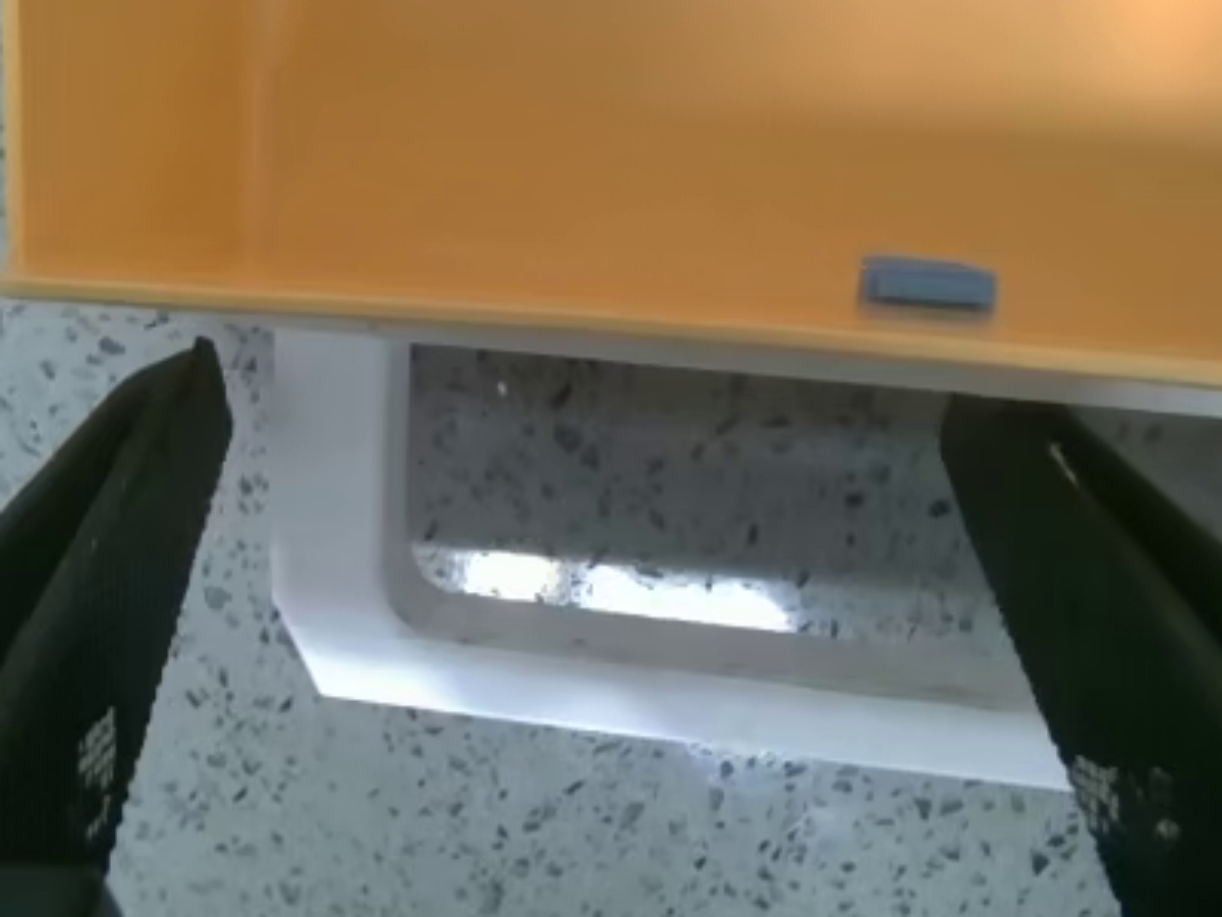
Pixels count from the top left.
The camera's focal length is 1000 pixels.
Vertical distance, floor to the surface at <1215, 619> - 0.075 m
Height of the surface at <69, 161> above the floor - 0.044 m
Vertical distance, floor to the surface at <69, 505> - 0.075 m
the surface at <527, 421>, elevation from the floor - 0.000 m
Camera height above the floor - 0.159 m
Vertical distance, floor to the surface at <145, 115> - 0.028 m
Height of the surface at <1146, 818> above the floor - 0.079 m
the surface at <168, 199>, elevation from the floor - 0.024 m
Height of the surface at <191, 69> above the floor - 0.016 m
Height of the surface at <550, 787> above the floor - 0.000 m
